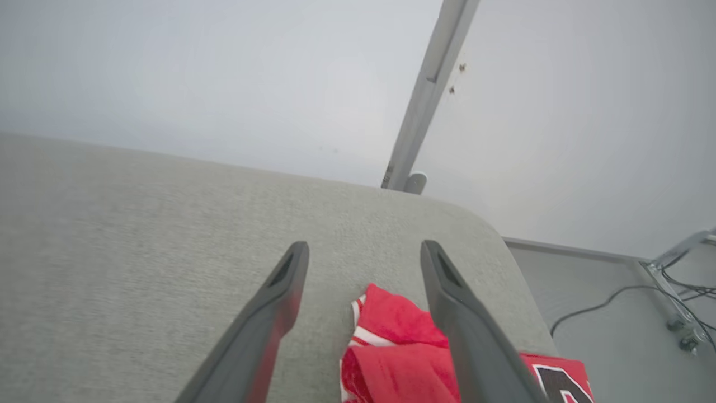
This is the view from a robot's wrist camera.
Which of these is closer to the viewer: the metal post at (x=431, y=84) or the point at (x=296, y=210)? The point at (x=296, y=210), by the look of it.
